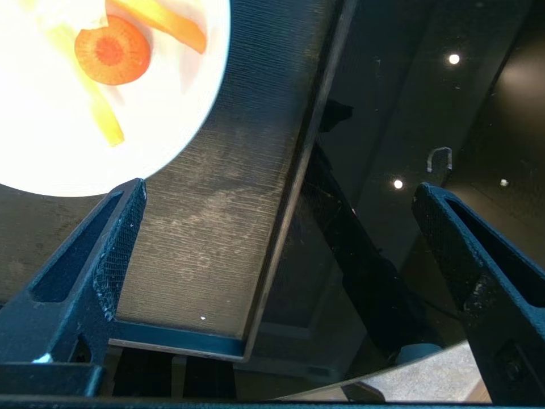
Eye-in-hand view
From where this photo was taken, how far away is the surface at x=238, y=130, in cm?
Roughly 17cm

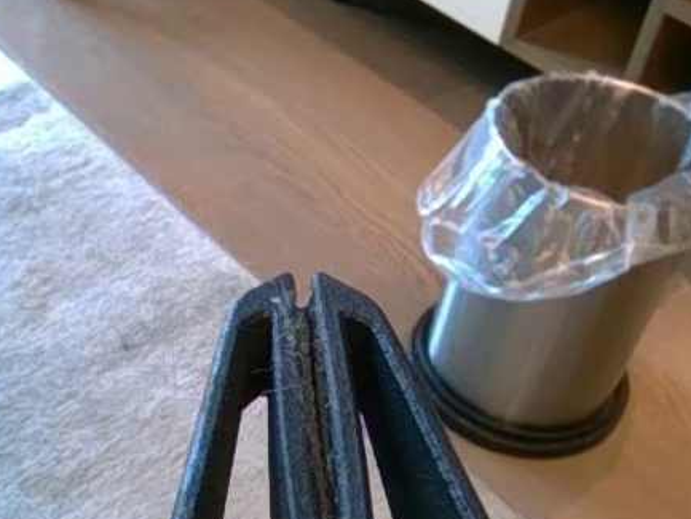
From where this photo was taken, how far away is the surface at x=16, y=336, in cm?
Roughly 109cm

